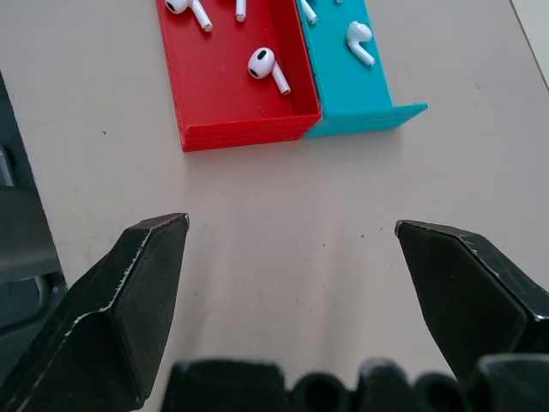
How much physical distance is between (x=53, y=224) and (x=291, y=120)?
13.1 cm

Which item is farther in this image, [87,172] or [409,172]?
[409,172]

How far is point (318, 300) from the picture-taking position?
19.6 centimetres

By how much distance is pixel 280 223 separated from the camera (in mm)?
198

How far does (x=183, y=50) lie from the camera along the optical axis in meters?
0.199

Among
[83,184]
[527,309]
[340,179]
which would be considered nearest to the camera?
[527,309]

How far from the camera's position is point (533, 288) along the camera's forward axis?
6.2 centimetres

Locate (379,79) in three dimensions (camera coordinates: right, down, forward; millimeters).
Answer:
(76, -87, 234)

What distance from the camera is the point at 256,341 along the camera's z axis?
18.2 cm

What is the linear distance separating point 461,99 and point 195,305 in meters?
0.244

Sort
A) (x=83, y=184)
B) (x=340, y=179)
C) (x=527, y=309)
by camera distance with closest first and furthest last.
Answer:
1. (x=527, y=309)
2. (x=83, y=184)
3. (x=340, y=179)

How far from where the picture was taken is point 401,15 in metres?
0.255

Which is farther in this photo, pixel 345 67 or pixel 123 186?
pixel 345 67

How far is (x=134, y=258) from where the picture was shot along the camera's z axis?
67 millimetres

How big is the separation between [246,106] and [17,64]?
121 millimetres

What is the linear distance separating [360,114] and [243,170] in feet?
0.245

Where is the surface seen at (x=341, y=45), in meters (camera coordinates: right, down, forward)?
(0.049, -0.110, 0.231)

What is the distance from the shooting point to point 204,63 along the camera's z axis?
0.659ft

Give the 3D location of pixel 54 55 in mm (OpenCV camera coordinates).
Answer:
(-115, -80, 179)

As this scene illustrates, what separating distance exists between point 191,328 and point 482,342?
0.140 m

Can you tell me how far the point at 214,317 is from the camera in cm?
17.9

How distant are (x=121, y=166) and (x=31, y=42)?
8.1 centimetres

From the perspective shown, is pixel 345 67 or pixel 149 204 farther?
pixel 345 67
